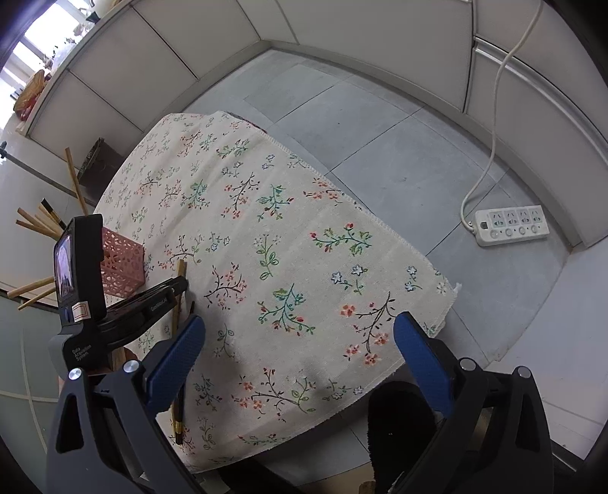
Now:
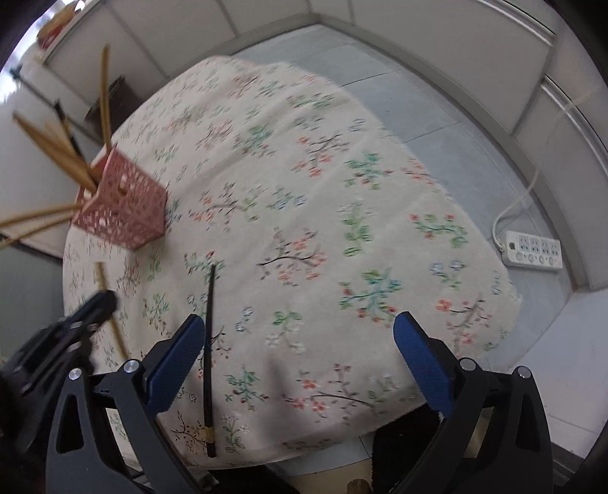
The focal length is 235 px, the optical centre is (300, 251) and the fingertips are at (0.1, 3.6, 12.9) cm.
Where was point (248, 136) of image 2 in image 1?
[191, 192]
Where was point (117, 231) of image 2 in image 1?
[110, 285]
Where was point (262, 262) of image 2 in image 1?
[206, 294]
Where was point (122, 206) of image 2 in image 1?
[107, 266]
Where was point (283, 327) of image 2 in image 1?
[223, 342]
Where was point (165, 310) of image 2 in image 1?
[152, 340]
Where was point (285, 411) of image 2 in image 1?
[235, 409]
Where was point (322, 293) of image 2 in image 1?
[246, 312]
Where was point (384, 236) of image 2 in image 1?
[288, 258]
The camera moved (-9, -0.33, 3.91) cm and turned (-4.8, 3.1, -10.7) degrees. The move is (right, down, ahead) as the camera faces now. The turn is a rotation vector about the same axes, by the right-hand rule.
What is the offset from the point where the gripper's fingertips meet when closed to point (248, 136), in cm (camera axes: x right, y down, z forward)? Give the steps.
In image 1: (191, 192)
Lens distortion: too large to triangulate
Depth ≈ 24.2 cm
Right of the camera ≈ -5.9 cm
Down from the camera ≈ -13.2 cm
Offset = (right, down, depth) - fingertips = (-5.9, -13.2, 24.2) - (0.1, 3.6, 12.9) = (-6.0, -16.8, 11.3) cm
Between the fingers? no
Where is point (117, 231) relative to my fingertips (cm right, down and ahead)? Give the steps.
In image 1: (110, 285)
Lens distortion: too large to triangulate
Depth ≈ 20.2 cm
Right of the camera ≈ -20.3 cm
Down from the camera ≈ -2.3 cm
Offset = (right, down, depth) - fingertips = (-20.3, -2.3, 20.2) - (0.1, 3.6, 12.9) = (-20.4, -5.9, 7.3) cm
Between the fingers? no
